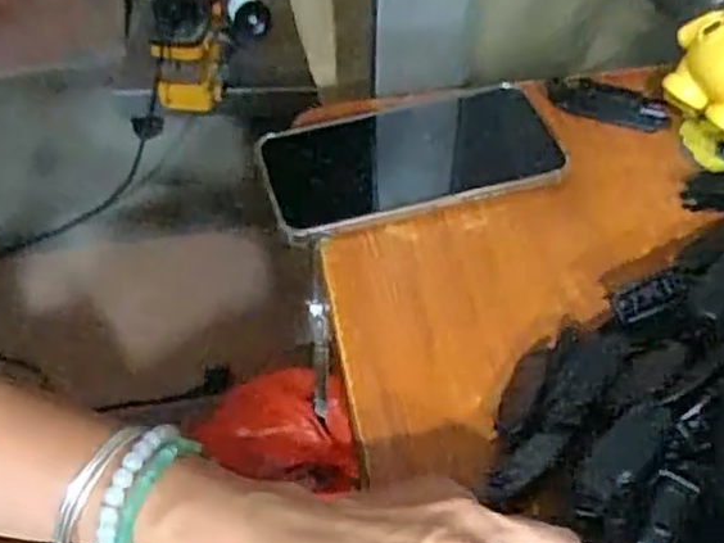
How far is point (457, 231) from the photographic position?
0.450 meters

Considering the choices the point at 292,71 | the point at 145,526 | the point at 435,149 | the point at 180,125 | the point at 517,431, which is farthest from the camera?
the point at 180,125

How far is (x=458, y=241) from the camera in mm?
448

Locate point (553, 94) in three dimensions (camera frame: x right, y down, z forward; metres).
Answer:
(0.117, -0.109, 0.503)

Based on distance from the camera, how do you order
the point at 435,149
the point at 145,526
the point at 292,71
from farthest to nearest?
the point at 292,71 → the point at 435,149 → the point at 145,526

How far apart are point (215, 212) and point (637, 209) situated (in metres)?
0.949

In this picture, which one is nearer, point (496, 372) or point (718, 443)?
point (718, 443)

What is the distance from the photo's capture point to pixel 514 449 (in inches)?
14.05

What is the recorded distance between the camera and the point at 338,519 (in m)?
0.293

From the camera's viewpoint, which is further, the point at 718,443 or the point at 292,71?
the point at 292,71

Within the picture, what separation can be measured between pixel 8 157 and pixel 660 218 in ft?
4.484

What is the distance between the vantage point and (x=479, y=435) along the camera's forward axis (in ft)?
1.208

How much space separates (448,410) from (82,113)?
1233mm

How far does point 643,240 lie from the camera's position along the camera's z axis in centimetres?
45.2

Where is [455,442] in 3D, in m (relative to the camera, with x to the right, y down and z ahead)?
(0.041, 0.076, 0.369)

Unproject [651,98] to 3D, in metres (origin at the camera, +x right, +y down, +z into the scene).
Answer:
(0.172, -0.103, 0.492)

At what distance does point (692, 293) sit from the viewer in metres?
0.393

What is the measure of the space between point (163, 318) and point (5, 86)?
580 mm

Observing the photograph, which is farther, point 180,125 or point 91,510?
point 180,125

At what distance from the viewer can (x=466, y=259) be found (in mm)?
443

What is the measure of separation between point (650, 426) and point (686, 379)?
2.7 centimetres

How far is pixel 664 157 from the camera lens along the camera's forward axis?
0.488 metres

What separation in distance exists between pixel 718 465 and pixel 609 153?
22.0cm
